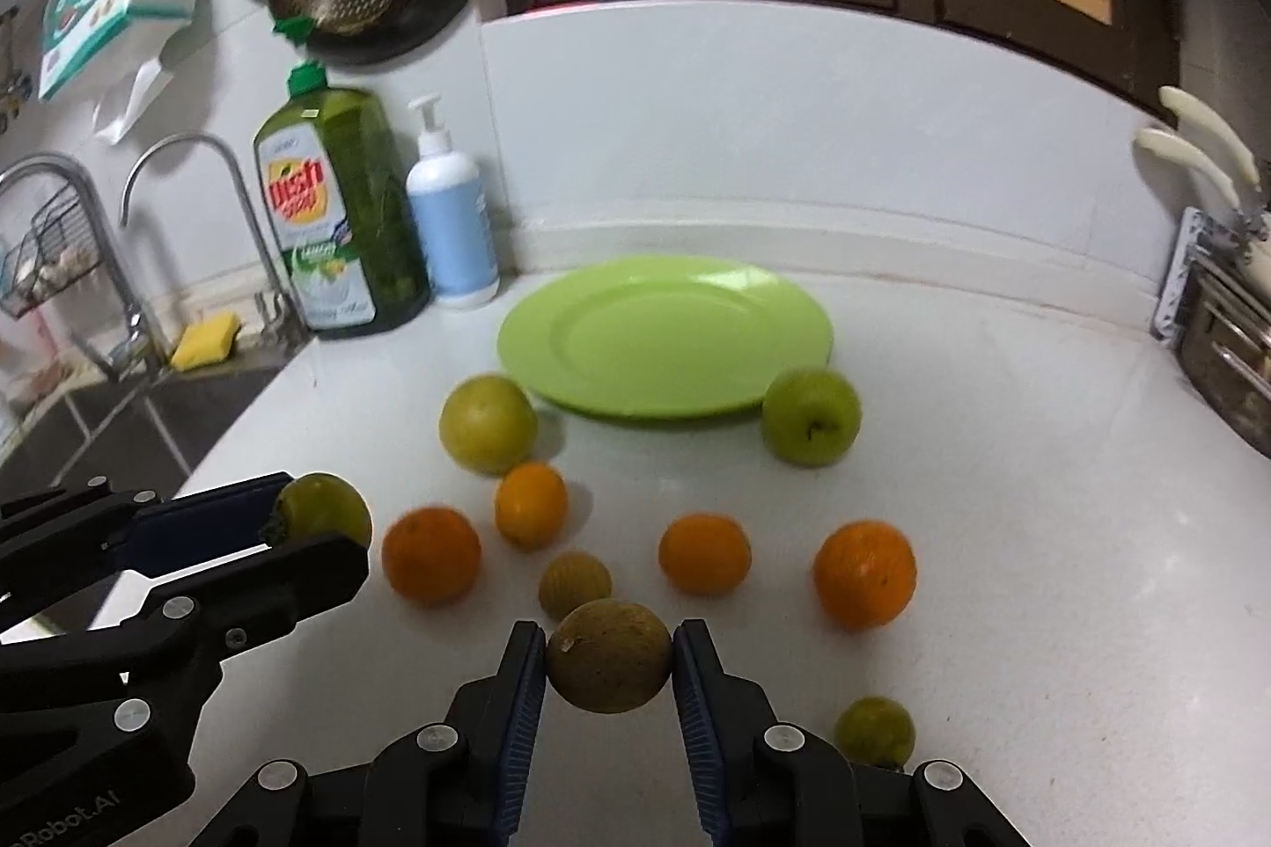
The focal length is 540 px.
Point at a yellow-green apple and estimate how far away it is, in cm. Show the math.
Pixel: (488, 424)
Opposite edges: (448, 455), (528, 397)
Apparent size = √((528 - 448)² + (455 - 397)²) = 99 px
Actual size ≈ 4.8 cm
Distance = focal length × actual size / apparent size = 540 × 4.8 / 99 = 26.2 cm
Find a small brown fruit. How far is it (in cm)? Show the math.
Pixel: (575, 585)
Opposite edges: (538, 597), (604, 565)
Apparent size = √((604 - 538)² + (597 - 565)²) = 73 px
Actual size ≈ 2.8 cm
Distance = focal length × actual size / apparent size = 540 × 2.8 / 73 = 20.7 cm
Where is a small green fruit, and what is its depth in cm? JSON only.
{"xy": [874, 732], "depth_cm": 14.1}
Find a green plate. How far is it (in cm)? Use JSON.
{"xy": [663, 334], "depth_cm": 35.9}
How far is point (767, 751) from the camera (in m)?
0.073
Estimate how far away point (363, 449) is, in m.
0.308
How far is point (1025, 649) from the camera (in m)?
0.171
